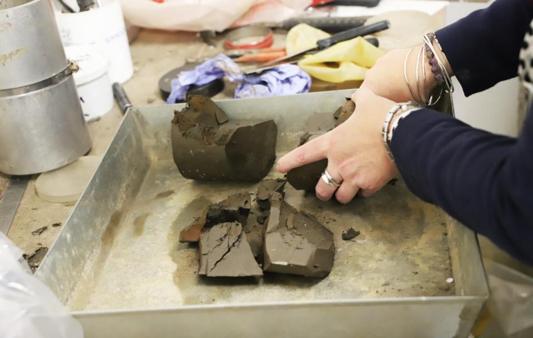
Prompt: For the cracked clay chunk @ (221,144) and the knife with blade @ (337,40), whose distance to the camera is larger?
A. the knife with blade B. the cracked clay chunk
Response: A.

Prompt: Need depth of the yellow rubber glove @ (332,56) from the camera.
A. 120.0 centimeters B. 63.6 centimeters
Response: A.

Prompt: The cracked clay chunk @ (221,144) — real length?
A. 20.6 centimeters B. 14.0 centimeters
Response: B.

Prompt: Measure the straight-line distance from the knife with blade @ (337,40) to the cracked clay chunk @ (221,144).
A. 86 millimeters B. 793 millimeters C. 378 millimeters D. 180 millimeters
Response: C.

